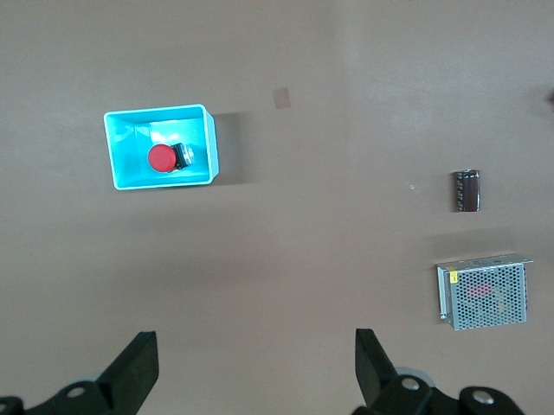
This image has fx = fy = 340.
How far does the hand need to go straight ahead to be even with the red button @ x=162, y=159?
311 mm

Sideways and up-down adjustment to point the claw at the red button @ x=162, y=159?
left by 153 mm; up by 107 mm

